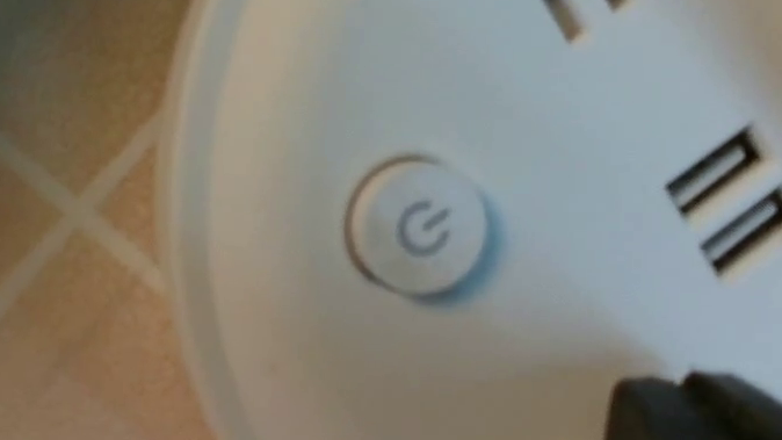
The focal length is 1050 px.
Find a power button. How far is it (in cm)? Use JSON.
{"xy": [415, 225], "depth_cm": 11.4}
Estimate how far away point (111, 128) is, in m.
0.14
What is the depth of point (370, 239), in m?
0.11
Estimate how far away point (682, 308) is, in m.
0.12
